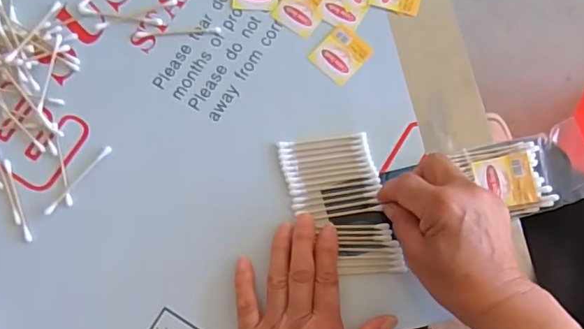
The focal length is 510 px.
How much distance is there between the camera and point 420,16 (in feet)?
1.450

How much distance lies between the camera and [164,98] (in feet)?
1.448

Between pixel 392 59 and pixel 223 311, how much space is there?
9.83 inches

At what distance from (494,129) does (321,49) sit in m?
0.498

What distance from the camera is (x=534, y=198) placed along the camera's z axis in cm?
37.7

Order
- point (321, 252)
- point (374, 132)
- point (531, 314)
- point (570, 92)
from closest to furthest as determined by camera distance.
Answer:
point (531, 314) < point (321, 252) < point (374, 132) < point (570, 92)

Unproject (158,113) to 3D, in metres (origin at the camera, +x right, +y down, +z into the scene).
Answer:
(-0.110, -0.041, 0.438)

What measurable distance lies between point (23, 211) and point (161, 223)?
11.2cm

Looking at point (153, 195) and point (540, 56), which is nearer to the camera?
point (153, 195)

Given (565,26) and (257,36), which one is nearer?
(257,36)

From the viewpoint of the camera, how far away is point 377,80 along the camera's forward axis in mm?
431

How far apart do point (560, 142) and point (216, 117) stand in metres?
0.281

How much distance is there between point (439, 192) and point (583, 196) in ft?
0.456

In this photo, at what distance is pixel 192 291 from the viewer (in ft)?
1.290

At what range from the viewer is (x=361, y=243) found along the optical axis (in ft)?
1.286

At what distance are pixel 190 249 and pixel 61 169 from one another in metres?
0.128

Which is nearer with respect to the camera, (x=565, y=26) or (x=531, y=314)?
(x=531, y=314)

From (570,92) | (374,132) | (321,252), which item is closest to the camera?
(321,252)

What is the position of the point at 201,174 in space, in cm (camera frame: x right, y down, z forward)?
(-7.3, 0.9, 42.1)

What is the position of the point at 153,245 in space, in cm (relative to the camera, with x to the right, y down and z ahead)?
(-10.9, 6.6, 40.7)

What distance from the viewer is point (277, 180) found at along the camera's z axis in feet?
1.351

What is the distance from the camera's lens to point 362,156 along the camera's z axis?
1.343ft

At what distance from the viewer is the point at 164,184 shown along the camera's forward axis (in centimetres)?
42.0
